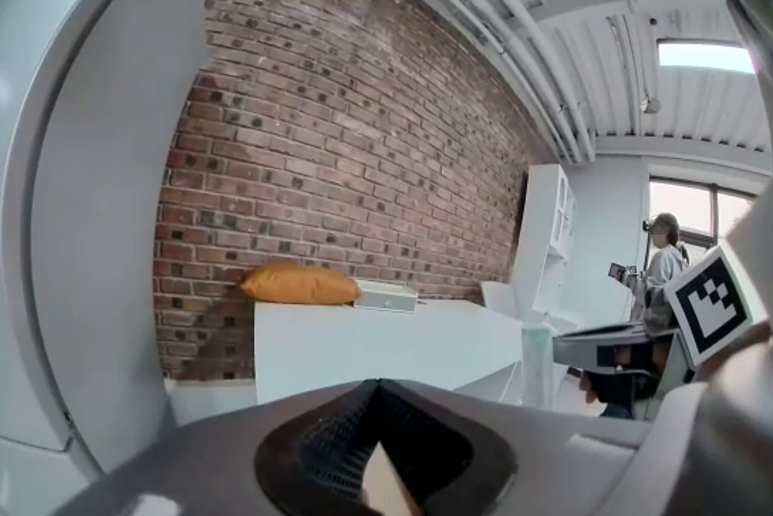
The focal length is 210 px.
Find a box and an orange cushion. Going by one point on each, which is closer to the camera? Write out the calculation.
Box: at (378, 296), depth ≈ 78.5 cm
Orange cushion: at (274, 283), depth ≈ 59.1 cm
Depths: 59.1 < 78.5
Closer to the camera: orange cushion
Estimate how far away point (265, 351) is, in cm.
37.4
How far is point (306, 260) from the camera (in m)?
0.80
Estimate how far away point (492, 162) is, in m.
1.32
